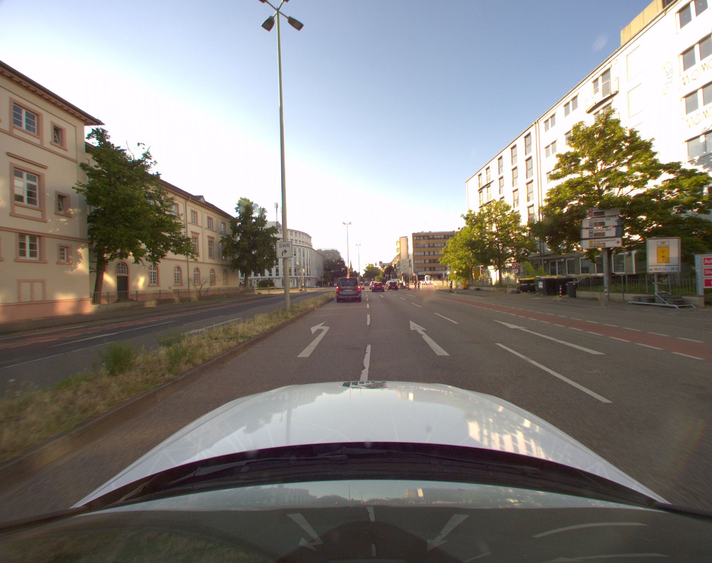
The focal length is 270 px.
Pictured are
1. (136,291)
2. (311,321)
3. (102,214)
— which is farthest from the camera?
(136,291)

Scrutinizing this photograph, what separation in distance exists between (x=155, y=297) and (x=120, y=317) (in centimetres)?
1368

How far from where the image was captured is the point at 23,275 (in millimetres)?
14109

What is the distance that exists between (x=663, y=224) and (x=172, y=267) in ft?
136

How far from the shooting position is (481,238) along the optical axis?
2853 centimetres

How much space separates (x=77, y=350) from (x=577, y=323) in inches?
582

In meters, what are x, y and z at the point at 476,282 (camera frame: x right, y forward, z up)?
(15.98, 36.88, -0.38)

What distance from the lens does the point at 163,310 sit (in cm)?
2016

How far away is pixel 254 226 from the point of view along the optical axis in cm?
4120

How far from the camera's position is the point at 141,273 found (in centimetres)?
2651

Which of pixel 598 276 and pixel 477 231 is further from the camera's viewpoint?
pixel 477 231

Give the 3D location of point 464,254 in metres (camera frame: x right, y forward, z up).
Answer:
(14.54, 37.60, 3.50)

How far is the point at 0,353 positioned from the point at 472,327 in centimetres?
1363

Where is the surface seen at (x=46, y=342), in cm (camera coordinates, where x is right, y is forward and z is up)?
(-1022, 867, -202)

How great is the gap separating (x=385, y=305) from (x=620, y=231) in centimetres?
1466

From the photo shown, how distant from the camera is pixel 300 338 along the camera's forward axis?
7426 millimetres

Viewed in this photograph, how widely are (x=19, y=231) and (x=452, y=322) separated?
72.1 ft

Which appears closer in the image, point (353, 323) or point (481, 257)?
point (353, 323)

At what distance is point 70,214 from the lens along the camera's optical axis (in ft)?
54.4

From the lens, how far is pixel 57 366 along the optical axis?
18.2 feet

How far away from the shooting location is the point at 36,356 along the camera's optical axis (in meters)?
6.61

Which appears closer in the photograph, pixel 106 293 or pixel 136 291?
pixel 106 293

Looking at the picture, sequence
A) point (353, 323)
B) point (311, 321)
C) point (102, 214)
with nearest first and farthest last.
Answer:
point (353, 323), point (311, 321), point (102, 214)
